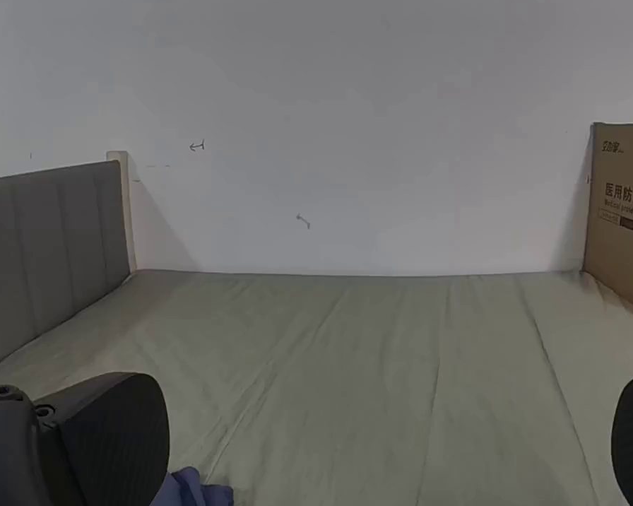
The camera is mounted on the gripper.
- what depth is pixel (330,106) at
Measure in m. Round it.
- ~1.10 m.
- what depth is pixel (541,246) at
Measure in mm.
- ~1150 mm.
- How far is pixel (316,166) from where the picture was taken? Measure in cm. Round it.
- ~115 cm.
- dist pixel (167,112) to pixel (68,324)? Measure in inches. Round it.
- ~27 in.
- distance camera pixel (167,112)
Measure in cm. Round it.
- ~116 cm.
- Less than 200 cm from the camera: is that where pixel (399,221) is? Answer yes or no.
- Yes.
